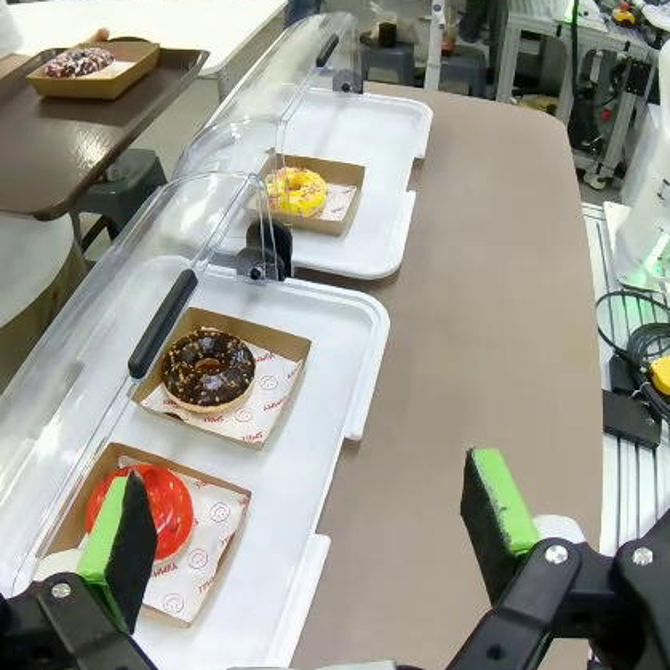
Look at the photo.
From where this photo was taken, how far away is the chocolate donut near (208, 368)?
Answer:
56.2 cm
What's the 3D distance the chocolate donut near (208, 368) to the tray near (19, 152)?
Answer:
29.5 cm
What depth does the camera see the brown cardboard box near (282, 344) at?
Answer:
59.3 cm
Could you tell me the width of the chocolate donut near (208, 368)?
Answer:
9.0 cm
